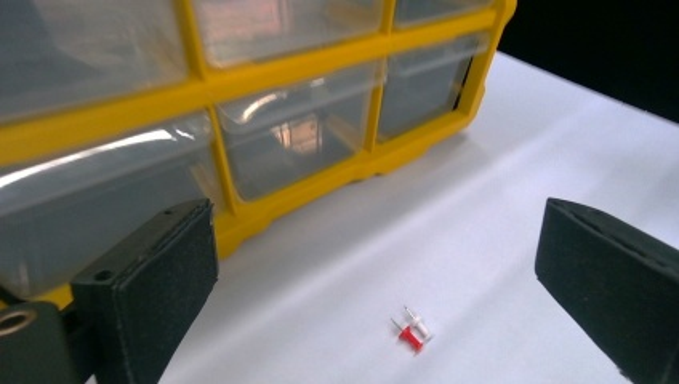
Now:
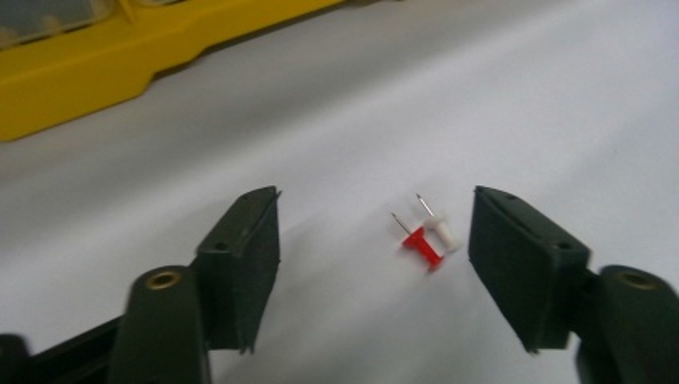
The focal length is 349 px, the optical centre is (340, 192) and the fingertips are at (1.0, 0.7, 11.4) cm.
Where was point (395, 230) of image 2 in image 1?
[393, 329]
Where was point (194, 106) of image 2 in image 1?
[266, 258]
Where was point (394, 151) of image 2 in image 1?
[388, 278]
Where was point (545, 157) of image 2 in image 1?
[480, 275]
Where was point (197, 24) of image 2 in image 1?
[270, 211]
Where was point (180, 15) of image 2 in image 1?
[260, 208]
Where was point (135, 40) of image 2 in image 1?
[237, 226]
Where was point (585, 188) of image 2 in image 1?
[505, 293]
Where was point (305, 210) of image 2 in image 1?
[337, 321]
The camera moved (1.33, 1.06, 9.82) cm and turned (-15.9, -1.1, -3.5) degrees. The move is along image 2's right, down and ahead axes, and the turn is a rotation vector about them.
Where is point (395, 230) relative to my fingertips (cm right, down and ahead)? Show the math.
In image 1: (393, 329)
Lens distortion: small
With the camera's turn undone = (393, 329) rotated by (15.9, 1.1, 3.5) degrees = (391, 229)
Disparity in x = 391 − 395 = -4 px, too small to triangulate
Estimated depth ≈ 12.2 cm
Right of the camera = (x − centre x) × depth ÷ focal length = (395 − 340) × 12.2 ÷ 349 = 1.9 cm
Down from the camera = (y − centre y) × depth ÷ focal length = (230 − 192) × 12.2 ÷ 349 = 1.3 cm
Offset = (right, down, depth) − fingertips = (1.9, 1.3, 12.2) − (1.0, 0.7, 11.4) = (0.9, 0.6, 0.8) cm
Between the fingers? maybe
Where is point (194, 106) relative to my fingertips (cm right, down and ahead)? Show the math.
In image 1: (266, 258)
Lens distortion: small
With the camera's turn undone = (266, 258) rotated by (15.9, 1.1, 3.5) degrees = (273, 156)
Disparity in x = 273 − 194 = 79 px
Pixels from centre = 273 − 340 = -67 px
Depth = (focal length × move right − pixels from centre × move ahead) ÷ disparity = (349 × 1.33 − (-67) × 9.82) ÷ 79 = (464.17 − (-657.94)) ÷ 79 = 1122.11 ÷ 79 = 14.2 cm
Right of the camera = (x − centre x) × depth ÷ focal length = (194 − 340) × 14.2 ÷ 349 = -5.9 cm
Down from the camera = (y − centre y) × depth ÷ focal length = (106 − 192) × 14.2 ÷ 349 = -3.5 cm
Offset = (right, down, depth) − fingertips = (-5.9, -3.5, 14.2) − (1.0, 0.7, 11.4) = (-6.9, -4.2, 2.8) cm
Between the fingers? no
